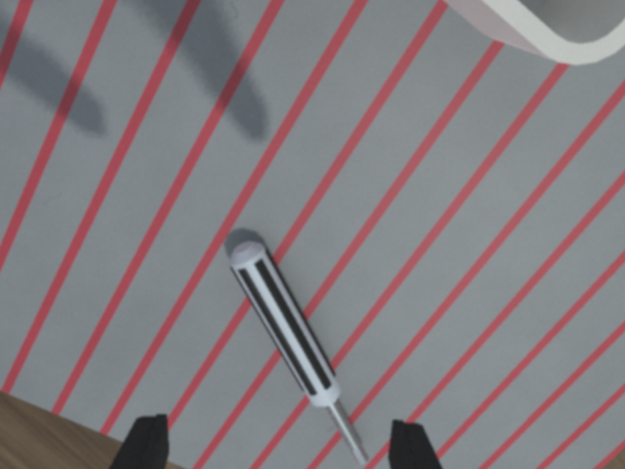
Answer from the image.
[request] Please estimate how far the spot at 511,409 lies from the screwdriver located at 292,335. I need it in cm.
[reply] 10.7 centimetres
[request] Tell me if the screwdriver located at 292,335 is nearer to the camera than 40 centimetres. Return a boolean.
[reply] true
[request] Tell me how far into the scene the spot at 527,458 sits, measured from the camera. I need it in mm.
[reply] 264 millimetres
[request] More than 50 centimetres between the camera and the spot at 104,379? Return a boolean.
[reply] false
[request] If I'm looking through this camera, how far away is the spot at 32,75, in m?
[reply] 0.188 metres
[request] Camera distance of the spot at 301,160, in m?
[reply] 0.202 metres
